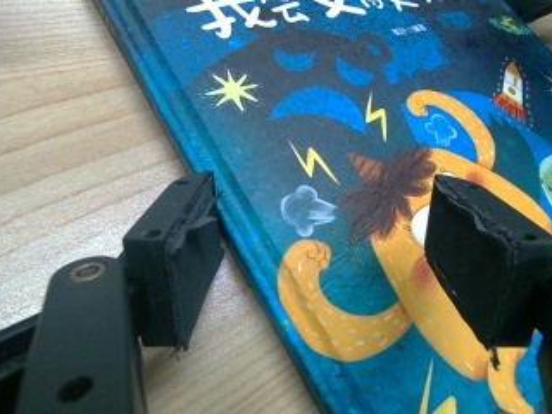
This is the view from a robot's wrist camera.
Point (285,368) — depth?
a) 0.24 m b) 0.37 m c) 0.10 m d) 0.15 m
c)
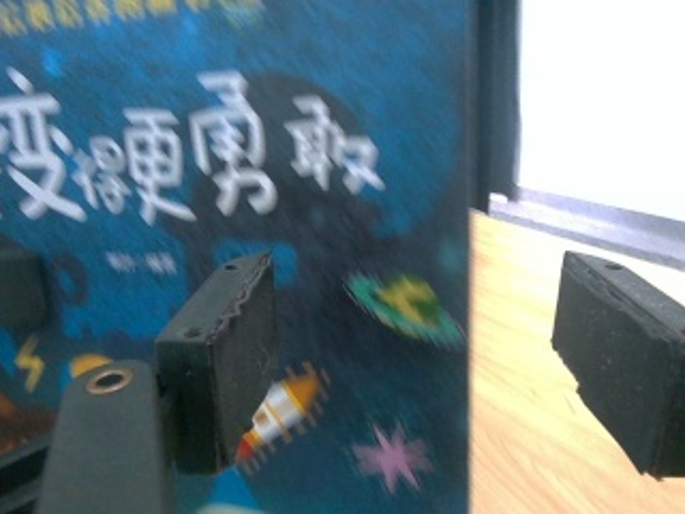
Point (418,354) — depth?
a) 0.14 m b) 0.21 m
a)
